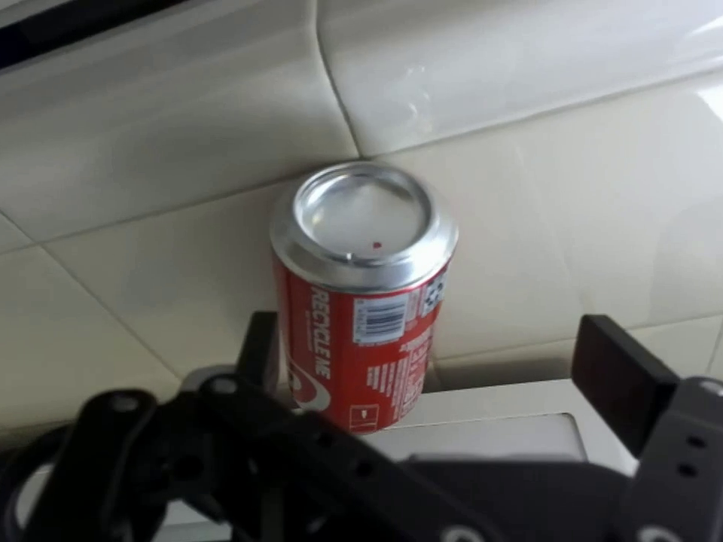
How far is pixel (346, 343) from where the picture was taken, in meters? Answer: 0.189 m
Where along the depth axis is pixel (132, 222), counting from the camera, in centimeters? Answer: 22.9 cm
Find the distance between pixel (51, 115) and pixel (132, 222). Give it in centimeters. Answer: 5.2 cm
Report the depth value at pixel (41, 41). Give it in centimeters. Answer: 25.9 cm
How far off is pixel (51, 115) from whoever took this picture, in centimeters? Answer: 19.6 cm
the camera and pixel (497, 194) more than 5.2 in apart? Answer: yes
